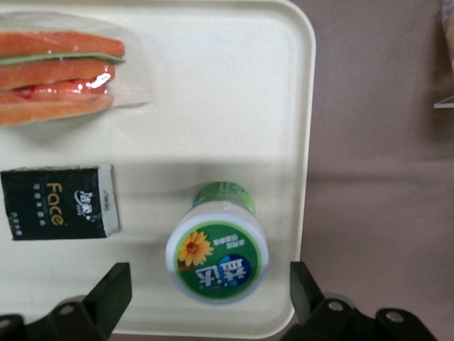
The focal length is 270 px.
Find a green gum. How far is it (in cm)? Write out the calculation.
Position in the image: (216, 256)
Opposite edges: (181, 220), (264, 274)
Size in pixels = √((264 − 181)² + (274 − 220)²) = 99 px
True size ≈ 5.2 cm
Depth = focal length × true size ÷ size in pixels = 270 × 5.2 ÷ 99 = 14.2 cm
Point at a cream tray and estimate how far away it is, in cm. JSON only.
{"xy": [234, 85], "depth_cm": 20.6}
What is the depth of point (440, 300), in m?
0.23
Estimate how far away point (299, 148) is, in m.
0.21
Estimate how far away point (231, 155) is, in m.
0.21
